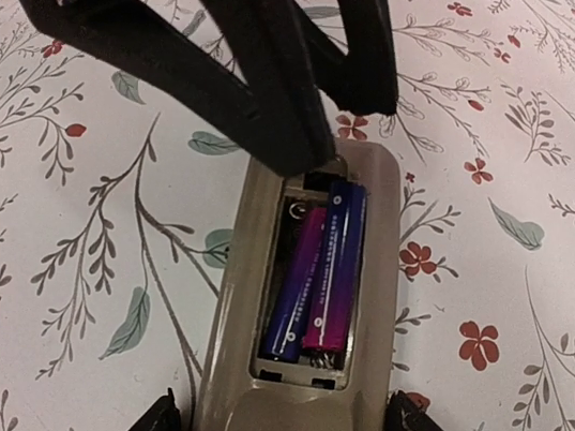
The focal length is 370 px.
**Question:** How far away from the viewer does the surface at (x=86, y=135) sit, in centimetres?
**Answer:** Approximately 14 cm.

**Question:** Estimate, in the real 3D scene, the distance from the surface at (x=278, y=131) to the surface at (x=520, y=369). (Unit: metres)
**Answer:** Looks like 0.11 m.

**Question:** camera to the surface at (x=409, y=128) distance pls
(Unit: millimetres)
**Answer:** About 142 mm from the camera.

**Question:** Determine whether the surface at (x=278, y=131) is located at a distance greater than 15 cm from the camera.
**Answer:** No

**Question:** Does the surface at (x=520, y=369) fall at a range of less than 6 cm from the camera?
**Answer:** No

